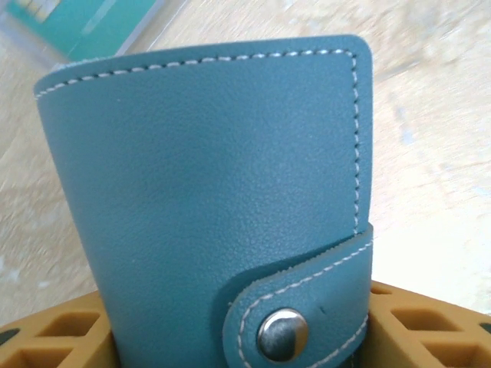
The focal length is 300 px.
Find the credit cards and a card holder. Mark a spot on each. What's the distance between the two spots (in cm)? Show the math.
Credit cards: at (84, 23), depth: about 10.8 cm
Card holder: at (215, 192), depth: about 5.2 cm
Offset in the image plane: about 7.9 cm
Depth offset = 10.8 - 5.2 = 5.6 cm
Distance = sqrt(offset in the image plane^2 + depth offset^2) = sqrt(7.9^2 + 5.6^2) = 9.7 cm
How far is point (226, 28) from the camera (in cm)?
13.5
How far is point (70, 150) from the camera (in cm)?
5.2
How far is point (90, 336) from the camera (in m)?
0.062
